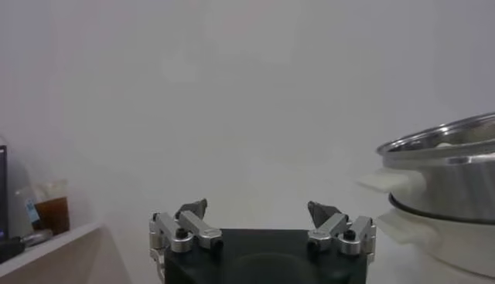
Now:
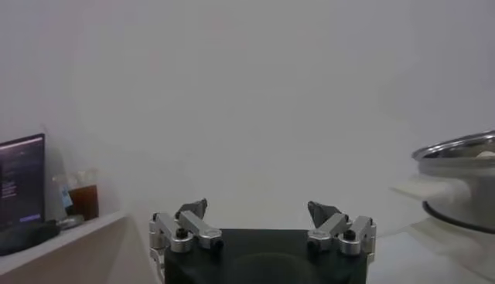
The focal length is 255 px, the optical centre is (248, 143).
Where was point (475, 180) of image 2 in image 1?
[429, 171]
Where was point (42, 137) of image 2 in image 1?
[3, 150]
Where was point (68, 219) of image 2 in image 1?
[34, 235]
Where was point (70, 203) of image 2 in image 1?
[37, 217]
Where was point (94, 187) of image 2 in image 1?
[64, 199]
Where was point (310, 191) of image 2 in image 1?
[286, 190]
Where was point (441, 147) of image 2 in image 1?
[403, 141]
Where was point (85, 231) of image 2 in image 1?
[54, 246]
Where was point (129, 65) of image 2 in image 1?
[97, 70]
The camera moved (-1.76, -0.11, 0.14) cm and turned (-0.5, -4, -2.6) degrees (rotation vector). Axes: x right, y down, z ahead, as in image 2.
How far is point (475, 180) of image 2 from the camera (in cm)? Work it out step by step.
Same point in image 1: (429, 171)
Lens distortion: small
With the camera's turn undone = (429, 171) rotated by (0.5, 4, 2.6) degrees = (455, 179)
Shift in x = 455 - 475 = -20 px
Pixels from centre = 455 - 248 = 207 px
Depth = (focal length × move right - pixels from centre × move ahead) / shift = (255 × (-1.76) - 207 × 0.14) / (-20) = (-448.8 - 28.98) / (-20) = -477.78 / (-20) = 23.9 cm
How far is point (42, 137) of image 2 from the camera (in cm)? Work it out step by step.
Same point in image 1: (3, 150)
Lens distortion: small
With the camera's turn undone = (3, 150) rotated by (0.5, 4, 2.6) degrees = (35, 137)
Shift in x = 35 - 42 = -7 px, too small to triangulate
Depth ≈ 65.9 cm
